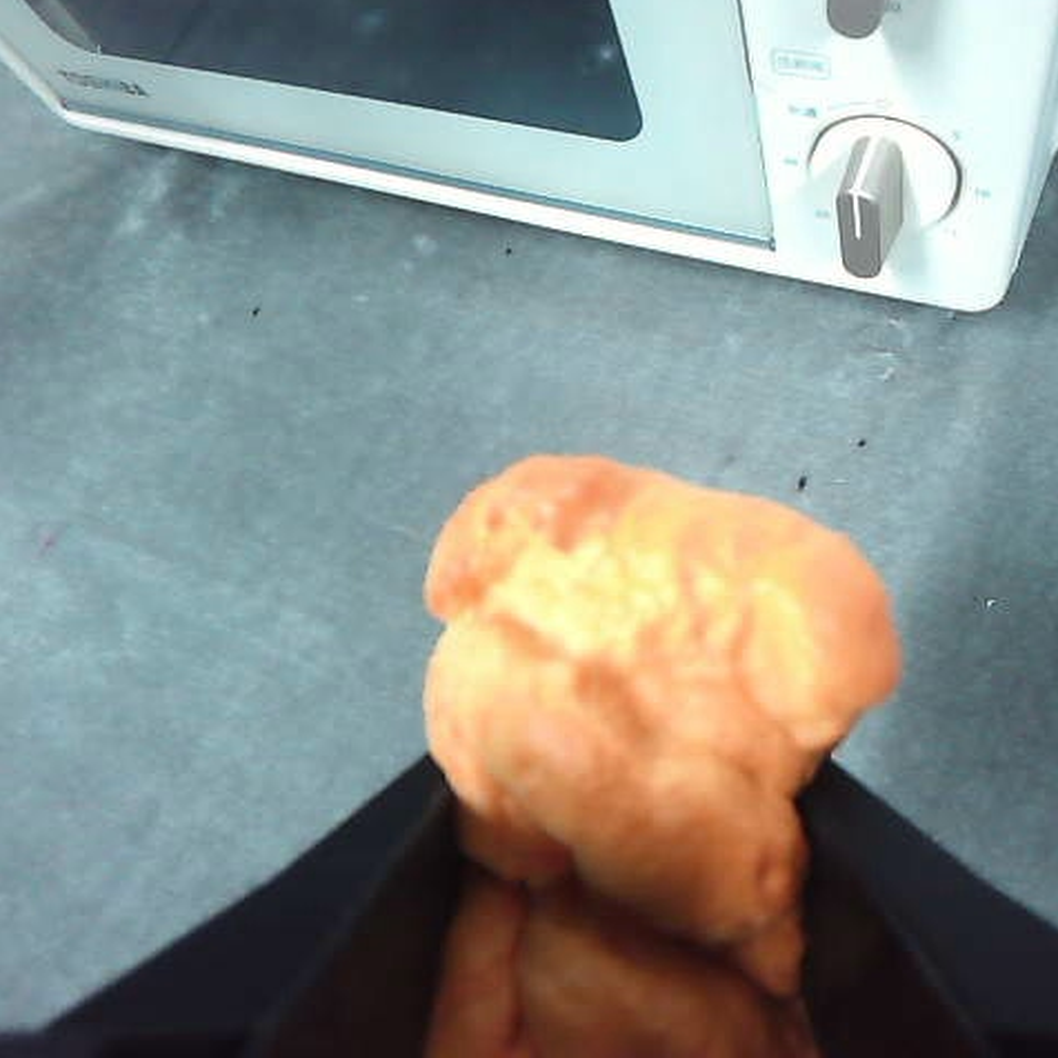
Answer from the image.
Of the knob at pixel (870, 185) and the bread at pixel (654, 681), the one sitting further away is the knob.
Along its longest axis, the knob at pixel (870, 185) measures 3.3cm.
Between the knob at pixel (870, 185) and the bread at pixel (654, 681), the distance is 16.1cm.
